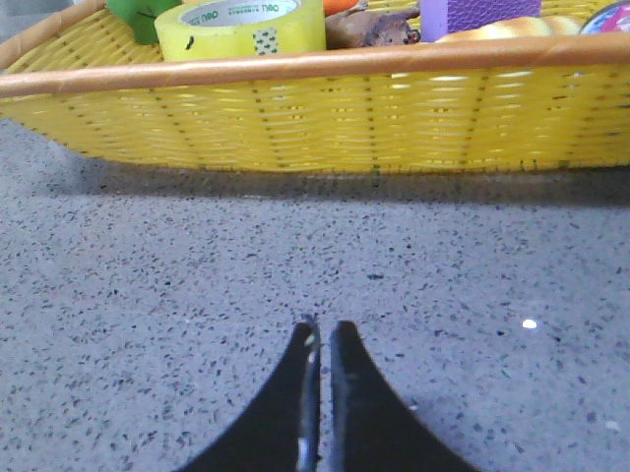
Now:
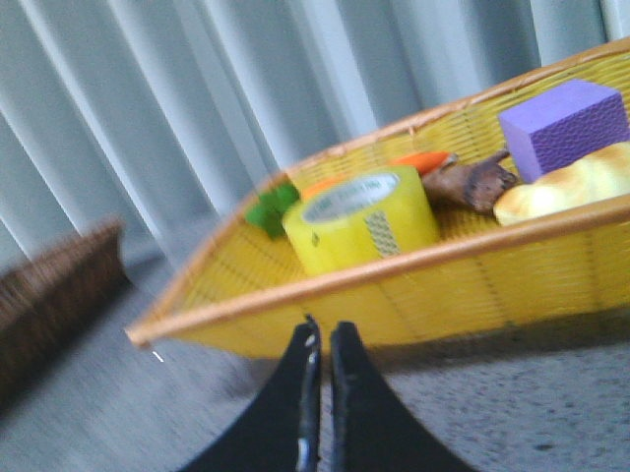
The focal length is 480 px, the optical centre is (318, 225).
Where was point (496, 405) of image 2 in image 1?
[341, 238]
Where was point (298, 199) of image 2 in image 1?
[180, 4]
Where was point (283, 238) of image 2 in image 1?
[151, 42]
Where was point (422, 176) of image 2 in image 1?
[327, 15]
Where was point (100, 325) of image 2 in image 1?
out of view
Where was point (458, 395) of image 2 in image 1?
[306, 225]
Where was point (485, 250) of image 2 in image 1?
[379, 68]
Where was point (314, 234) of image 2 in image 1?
[190, 36]
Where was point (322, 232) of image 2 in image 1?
[200, 35]
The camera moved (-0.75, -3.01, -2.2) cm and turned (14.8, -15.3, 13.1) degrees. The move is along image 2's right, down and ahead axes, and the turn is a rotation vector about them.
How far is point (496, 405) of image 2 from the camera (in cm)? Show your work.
In image 1: (341, 238)
Lens distortion: small
Corrected for the turn = (341, 238) rotated by (-14.8, 15.3, -13.1) degrees = (495, 348)
Parallax in y = 348 - 405 = -57 px
Pixels from centre = 348 - 225 = 123 px
Depth = (focal length · move down - pixels from centre · move ahead) / parallax = (480 · (-3.01) - 123 · (-2.2)) / (-57) = (-1444.8 - (-270.6)) / (-57) = -1174.2 / (-57) = 20.6 cm
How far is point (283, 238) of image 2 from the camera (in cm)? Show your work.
In image 1: (151, 42)
Lens distortion: small
Corrected for the turn = (151, 42) rotated by (-14.8, 15.3, -13.1) degrees = (271, 204)
Parallax in y = 204 - 238 = -34 px
Pixels from centre = 204 - 225 = -21 px
Depth = (focal length · move down - pixels from centre · move ahead) / parallax = (480 · (-3.01) - (-21) · (-2.2)) / (-34) = (-1444.8 - 46.2) / (-34) = -1491 / (-34) = 43.9 cm
